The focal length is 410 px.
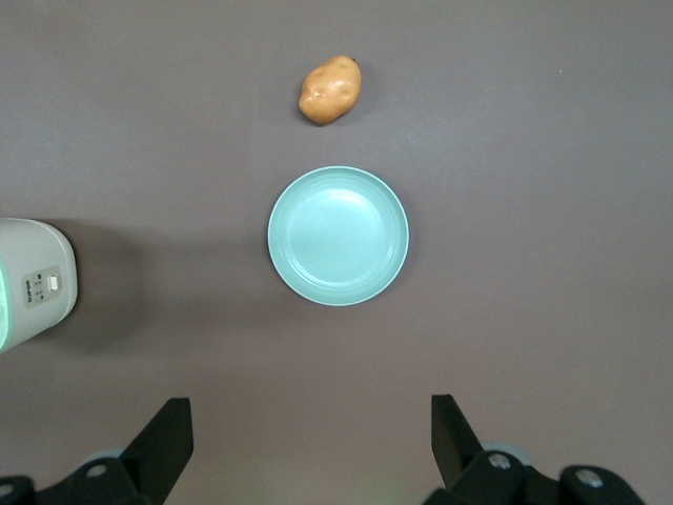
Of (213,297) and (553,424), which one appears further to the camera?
(553,424)

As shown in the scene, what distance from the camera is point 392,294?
606 millimetres

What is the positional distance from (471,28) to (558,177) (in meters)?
0.241

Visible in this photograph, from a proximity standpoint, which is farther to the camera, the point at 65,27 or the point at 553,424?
the point at 553,424

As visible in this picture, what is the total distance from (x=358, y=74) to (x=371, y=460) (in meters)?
0.579

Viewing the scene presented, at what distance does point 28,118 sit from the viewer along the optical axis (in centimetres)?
55.9

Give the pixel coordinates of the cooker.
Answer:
(32, 290)

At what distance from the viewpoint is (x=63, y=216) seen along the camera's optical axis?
0.581m

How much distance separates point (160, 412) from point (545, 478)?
0.359 feet

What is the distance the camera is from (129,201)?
1.902ft

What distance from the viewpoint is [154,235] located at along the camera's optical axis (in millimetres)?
588

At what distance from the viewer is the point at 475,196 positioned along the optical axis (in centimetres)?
58.3

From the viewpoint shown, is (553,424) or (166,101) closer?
(166,101)

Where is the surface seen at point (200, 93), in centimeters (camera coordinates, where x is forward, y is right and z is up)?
(55.7, -19.5, 22.1)

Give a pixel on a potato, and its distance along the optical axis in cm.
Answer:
(329, 89), 50.6 cm

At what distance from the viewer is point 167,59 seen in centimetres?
54.9

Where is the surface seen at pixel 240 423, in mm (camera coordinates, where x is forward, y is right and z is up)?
(637, -159, -269)

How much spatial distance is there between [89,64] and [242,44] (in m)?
0.211

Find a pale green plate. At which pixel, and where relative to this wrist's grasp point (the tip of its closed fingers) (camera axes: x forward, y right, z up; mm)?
(339, 236), offset (428, 7, 78)

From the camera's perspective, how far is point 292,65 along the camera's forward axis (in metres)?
0.552
